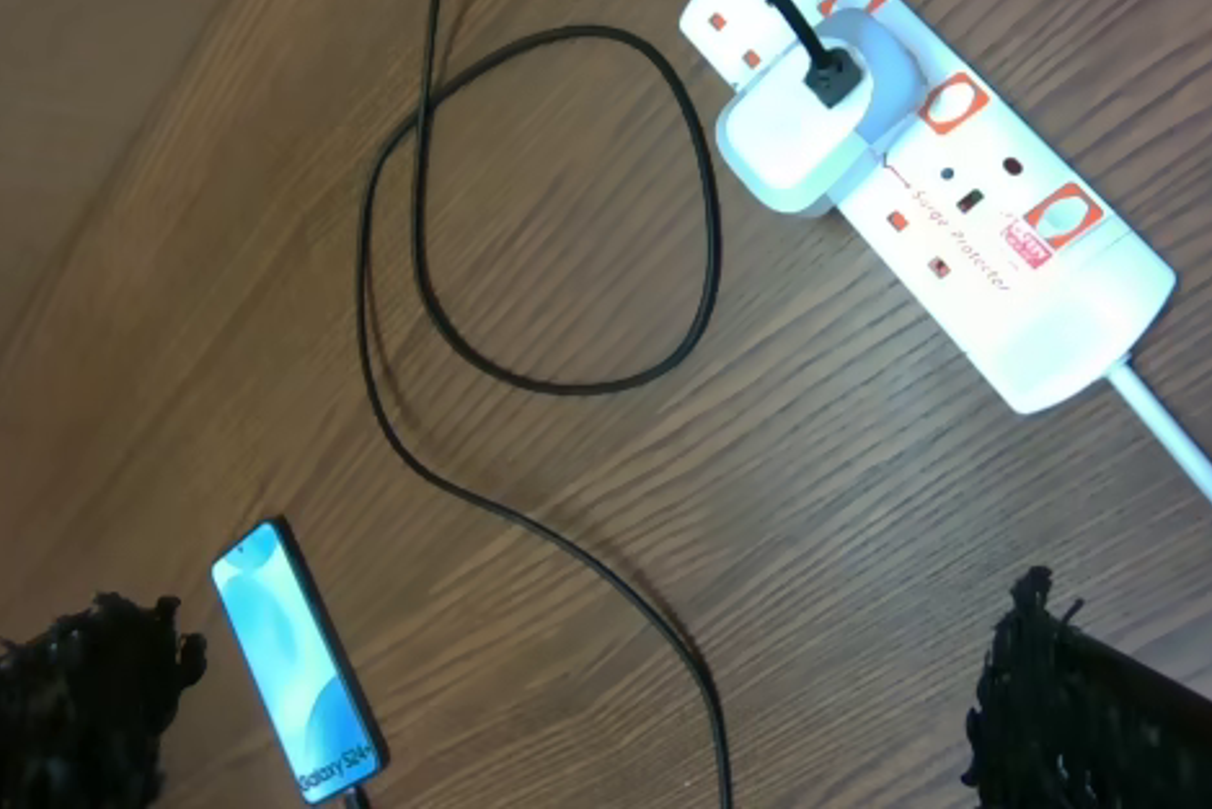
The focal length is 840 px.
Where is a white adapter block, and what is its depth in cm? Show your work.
Location: (993, 231)
Edge pixels: (856, 229), (992, 91)
Apparent span = √((992 - 856)² + (229 - 91)²) = 194 px
Physical span ≈ 6.5 cm
Distance from the camera = focal length × physical span / apparent span = 840 × 6.5 / 194 = 28.1 cm
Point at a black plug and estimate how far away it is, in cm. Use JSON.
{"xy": [833, 81], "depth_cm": 27.4}
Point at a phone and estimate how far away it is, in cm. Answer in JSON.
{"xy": [264, 585], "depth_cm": 50.3}
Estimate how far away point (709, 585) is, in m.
0.37
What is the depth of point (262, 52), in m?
0.51
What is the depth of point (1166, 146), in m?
0.28
